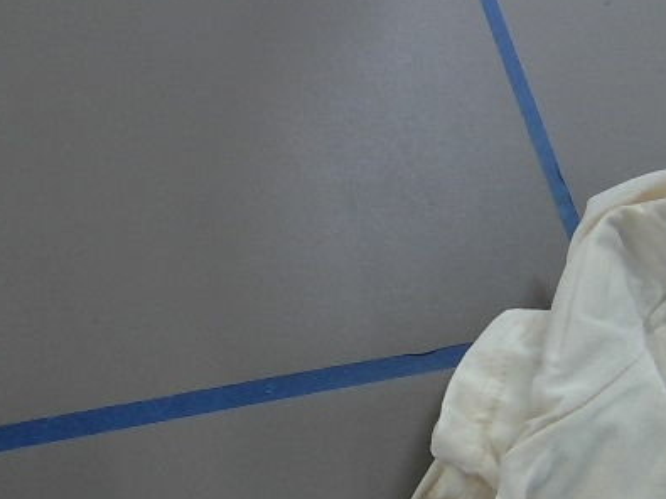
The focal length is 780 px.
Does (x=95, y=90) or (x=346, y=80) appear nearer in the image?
(x=95, y=90)

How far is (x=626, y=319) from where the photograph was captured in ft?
1.055

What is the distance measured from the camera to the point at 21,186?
1.132 ft

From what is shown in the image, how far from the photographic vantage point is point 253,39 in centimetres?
40.1

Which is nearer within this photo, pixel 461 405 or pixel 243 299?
pixel 461 405

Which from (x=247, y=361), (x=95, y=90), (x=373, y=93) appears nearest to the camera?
(x=247, y=361)

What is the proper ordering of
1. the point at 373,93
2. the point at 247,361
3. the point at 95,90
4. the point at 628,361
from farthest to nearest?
the point at 373,93 → the point at 95,90 → the point at 247,361 → the point at 628,361

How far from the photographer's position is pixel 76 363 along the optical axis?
31.8 centimetres

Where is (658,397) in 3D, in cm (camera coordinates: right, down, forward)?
(12.7, 5.7, 30.3)

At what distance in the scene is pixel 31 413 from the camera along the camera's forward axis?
30.7cm

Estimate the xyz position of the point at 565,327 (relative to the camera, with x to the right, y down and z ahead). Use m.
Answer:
(0.092, 0.031, 0.310)

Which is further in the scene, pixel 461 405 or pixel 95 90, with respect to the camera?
pixel 95 90

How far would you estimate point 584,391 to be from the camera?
296 millimetres

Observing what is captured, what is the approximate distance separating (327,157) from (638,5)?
220 millimetres

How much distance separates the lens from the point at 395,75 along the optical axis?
40.9 centimetres

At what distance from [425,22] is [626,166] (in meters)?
0.130

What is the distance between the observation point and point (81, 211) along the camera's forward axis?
346mm

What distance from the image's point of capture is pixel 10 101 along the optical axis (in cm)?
36.1

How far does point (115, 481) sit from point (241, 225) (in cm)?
12.4

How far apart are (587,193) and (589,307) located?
105 millimetres

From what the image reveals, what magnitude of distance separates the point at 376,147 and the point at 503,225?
0.239 feet

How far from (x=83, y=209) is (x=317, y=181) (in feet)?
0.353

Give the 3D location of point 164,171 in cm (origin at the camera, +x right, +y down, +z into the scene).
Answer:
(-7.7, -3.6, 36.2)
